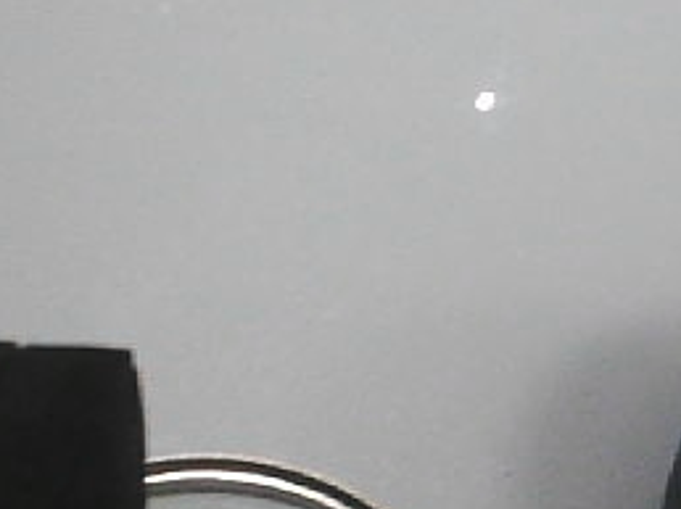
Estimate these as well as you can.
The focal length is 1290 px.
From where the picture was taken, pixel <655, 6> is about 65.8 cm away.
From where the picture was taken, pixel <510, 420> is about 45.6 cm away.
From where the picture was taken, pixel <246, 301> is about 49.6 cm away.
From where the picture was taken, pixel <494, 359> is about 47.6 cm away.
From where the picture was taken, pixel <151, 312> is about 49.1 cm away.
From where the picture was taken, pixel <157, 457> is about 43.3 cm away.
